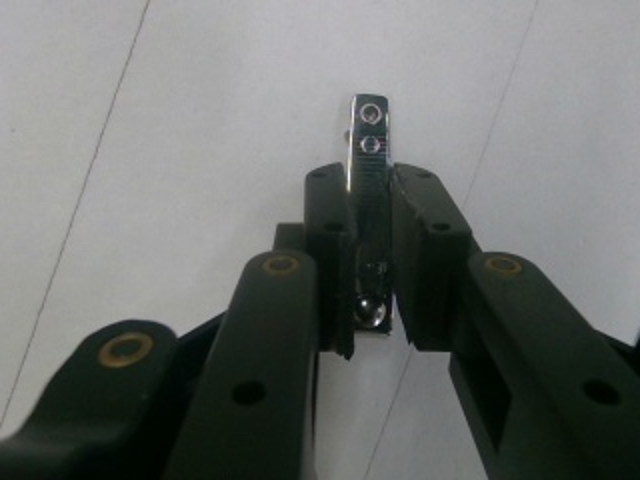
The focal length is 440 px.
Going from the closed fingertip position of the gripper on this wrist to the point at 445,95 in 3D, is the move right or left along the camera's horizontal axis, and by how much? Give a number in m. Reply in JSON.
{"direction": "right", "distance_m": 0.022}

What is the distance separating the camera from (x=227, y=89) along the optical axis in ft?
0.358

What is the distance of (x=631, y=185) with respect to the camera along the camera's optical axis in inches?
4.18

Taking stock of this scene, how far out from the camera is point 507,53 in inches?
4.22

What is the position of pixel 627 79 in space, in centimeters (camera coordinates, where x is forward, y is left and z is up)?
(10.6, -7.8, 4.1)

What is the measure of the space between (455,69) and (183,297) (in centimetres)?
8.9

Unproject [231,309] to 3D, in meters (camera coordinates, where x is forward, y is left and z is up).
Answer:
(0.070, 0.014, -0.011)

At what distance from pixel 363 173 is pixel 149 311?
63 mm

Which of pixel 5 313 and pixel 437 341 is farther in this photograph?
pixel 5 313

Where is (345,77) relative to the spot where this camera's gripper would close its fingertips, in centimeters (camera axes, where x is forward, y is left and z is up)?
(0.1, 0.3, 3.6)

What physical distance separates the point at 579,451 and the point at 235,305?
0.165ft

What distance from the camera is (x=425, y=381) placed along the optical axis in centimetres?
10.8

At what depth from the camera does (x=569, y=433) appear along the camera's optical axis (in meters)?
0.047

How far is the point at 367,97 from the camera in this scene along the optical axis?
0.106 m

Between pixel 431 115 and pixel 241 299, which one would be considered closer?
pixel 241 299

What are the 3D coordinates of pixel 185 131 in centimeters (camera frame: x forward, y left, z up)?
(10.9, 3.3, 2.7)

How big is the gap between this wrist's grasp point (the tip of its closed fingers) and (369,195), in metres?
0.011

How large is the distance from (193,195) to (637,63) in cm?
11.7

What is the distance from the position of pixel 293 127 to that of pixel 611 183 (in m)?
0.082

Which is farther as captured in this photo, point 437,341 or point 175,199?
point 175,199

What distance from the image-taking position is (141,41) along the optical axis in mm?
110

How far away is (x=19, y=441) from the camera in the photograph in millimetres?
47

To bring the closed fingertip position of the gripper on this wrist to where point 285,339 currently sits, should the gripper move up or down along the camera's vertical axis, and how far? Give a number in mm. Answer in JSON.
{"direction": "down", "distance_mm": 19}

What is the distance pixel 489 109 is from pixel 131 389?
0.324ft

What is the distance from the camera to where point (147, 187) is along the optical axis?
0.110 metres
